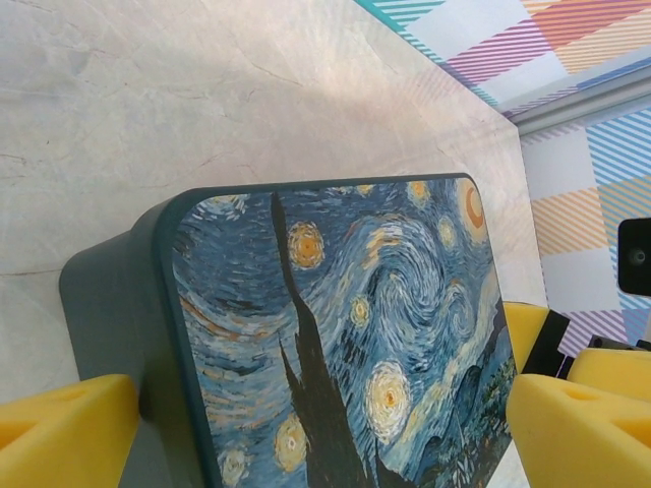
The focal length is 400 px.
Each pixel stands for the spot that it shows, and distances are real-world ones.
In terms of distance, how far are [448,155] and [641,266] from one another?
0.654 ft

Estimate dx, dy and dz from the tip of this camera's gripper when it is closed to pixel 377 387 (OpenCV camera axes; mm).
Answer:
(16, 7, 24)

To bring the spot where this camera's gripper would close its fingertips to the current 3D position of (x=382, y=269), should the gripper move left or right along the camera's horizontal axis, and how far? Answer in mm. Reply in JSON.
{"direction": "right", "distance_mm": 19}

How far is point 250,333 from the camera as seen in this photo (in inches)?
3.43

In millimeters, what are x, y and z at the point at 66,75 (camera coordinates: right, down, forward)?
(-89, -59, 138)

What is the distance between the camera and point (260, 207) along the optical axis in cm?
9.5

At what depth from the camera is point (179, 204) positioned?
8.0cm

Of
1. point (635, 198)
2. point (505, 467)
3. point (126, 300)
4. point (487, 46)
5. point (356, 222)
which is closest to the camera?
point (126, 300)

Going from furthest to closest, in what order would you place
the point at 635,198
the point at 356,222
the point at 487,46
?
1. the point at 635,198
2. the point at 487,46
3. the point at 356,222

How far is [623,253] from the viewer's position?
0.686ft

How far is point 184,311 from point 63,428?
27 mm

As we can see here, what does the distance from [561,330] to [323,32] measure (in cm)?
23.7

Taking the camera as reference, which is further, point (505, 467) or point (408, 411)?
point (505, 467)

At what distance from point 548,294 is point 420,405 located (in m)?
0.567

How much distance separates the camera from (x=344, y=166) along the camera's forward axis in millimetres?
250

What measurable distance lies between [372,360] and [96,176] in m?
0.114

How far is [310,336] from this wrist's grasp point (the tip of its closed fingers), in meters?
0.015

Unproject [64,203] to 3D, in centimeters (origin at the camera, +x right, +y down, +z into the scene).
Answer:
(-8.5, -1.4, 13.2)

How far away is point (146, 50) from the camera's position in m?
0.163

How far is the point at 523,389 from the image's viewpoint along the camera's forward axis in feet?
0.288

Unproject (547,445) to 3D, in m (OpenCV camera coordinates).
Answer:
(0.046, 0.040, 0.079)

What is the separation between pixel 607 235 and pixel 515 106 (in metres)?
0.224

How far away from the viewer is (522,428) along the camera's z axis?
0.088m

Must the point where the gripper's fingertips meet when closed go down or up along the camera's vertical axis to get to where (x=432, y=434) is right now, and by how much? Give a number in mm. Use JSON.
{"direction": "down", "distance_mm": 29}

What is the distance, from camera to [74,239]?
13.2 cm

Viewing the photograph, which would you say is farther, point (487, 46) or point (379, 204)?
point (487, 46)

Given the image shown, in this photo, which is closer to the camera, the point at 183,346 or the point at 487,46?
the point at 183,346
